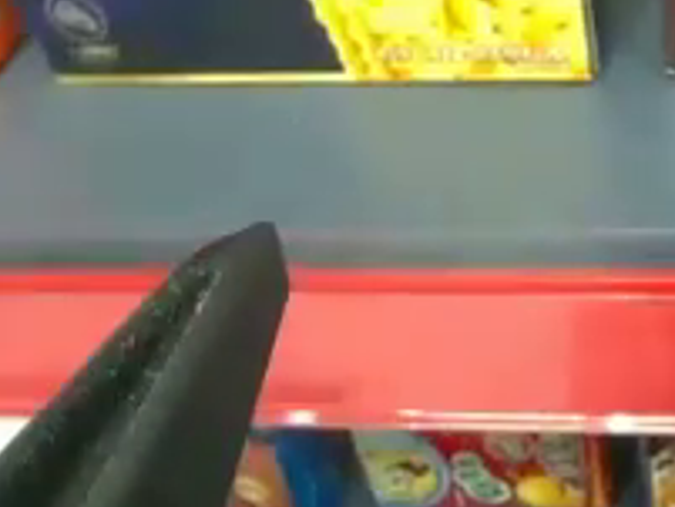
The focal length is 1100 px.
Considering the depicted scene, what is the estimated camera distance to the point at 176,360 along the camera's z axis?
0.106 metres

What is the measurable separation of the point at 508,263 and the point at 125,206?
10.0 centimetres

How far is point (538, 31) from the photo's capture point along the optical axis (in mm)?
286

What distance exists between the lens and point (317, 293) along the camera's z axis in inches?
10.51

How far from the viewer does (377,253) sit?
0.888 ft

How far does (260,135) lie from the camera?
0.309 metres

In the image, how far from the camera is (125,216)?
0.979 ft

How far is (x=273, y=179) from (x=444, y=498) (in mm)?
369

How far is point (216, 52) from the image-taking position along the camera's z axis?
0.322 metres

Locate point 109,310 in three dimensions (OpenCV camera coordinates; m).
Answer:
(-0.052, 0.014, 0.287)

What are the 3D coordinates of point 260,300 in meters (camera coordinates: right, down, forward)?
(-0.007, 0.005, 0.121)

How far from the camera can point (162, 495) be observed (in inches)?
3.86

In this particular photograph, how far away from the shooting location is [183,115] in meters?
0.323

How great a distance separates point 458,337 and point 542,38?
84 millimetres

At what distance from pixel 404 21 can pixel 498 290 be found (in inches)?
3.24

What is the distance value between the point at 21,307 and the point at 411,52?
0.115 m

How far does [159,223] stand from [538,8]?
0.355 feet

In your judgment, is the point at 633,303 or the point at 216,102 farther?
the point at 216,102

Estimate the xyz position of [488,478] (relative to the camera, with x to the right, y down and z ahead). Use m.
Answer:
(0.082, 0.123, 0.600)
